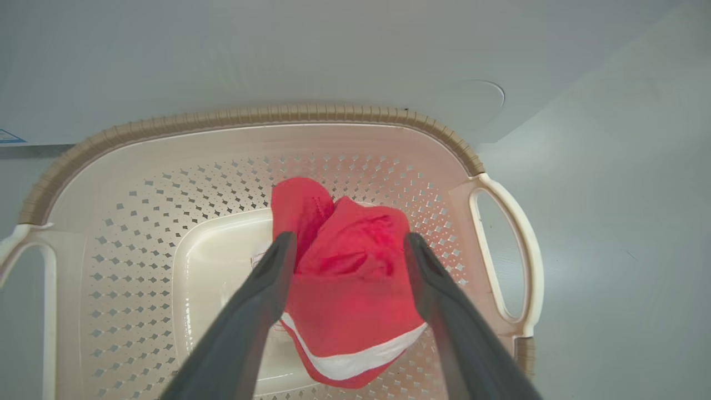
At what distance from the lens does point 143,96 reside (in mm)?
199

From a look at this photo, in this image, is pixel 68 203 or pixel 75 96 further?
pixel 75 96

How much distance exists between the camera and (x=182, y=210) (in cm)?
24.0

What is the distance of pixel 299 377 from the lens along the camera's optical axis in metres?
0.233

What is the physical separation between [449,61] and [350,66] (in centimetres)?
7.7

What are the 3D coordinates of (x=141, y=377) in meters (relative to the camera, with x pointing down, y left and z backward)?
(0.133, 0.158, -0.188)

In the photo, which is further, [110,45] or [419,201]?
[419,201]

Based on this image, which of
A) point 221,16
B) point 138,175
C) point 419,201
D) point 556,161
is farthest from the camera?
point 556,161

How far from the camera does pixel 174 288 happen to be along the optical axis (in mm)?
247

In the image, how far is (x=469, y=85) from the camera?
0.239m

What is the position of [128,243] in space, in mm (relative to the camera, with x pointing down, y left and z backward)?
(36, 176, -200)

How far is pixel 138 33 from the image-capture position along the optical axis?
0.147 metres

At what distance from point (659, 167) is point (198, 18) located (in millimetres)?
679

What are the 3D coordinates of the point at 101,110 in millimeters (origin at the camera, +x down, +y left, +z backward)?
(-69, 204, -204)

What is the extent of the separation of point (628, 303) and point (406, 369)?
1.183 feet

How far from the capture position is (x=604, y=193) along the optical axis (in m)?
0.401

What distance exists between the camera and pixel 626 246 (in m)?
0.381

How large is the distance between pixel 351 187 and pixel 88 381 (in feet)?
0.769

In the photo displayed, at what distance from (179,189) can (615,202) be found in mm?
575

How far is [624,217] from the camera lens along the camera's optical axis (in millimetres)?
397

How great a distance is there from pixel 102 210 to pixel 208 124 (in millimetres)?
94

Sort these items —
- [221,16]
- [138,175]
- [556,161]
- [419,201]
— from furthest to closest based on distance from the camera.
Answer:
1. [556,161]
2. [419,201]
3. [138,175]
4. [221,16]
